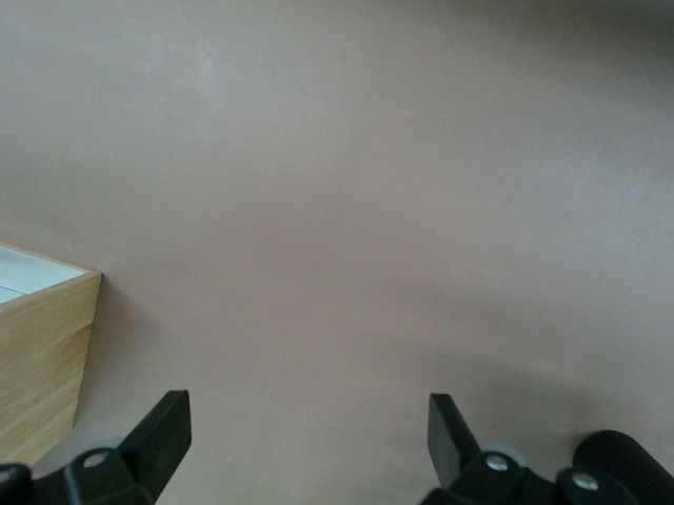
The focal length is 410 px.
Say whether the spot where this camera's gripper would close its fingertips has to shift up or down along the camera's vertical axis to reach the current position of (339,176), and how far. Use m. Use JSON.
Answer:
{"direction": "up", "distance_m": 0.157}

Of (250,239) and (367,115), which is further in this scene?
(250,239)

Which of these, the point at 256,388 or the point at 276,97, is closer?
the point at 276,97

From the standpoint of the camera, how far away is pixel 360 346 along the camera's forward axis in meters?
0.55

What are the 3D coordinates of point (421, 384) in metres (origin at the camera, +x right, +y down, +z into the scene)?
(0.112, 0.179, 0.557)

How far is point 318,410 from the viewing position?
0.57m

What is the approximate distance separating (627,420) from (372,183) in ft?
1.56

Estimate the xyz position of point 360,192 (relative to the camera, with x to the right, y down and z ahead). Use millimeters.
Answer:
(26, -78, 511)

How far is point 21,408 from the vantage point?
0.47 m

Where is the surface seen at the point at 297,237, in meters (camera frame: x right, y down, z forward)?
(-0.054, -0.022, 0.526)

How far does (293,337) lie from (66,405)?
33.1cm

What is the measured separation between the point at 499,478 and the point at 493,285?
0.46 m

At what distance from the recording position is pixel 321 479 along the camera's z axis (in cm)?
59.4

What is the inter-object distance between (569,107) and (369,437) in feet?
1.65

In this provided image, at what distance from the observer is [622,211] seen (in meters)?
0.50

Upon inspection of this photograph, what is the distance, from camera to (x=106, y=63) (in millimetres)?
497

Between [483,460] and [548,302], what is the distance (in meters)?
0.48

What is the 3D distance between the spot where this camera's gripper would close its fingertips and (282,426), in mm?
462

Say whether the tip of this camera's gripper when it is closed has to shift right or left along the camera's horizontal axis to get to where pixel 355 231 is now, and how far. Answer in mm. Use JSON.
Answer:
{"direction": "right", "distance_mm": 31}

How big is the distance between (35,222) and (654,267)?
810mm

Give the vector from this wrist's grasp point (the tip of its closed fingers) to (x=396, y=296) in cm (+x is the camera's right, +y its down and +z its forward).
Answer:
(8.5, -0.5, 37.1)

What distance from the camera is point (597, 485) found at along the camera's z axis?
92 millimetres

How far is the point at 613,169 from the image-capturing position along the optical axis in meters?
0.49

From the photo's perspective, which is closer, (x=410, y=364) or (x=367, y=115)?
(x=367, y=115)

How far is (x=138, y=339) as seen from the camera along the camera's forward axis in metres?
0.57
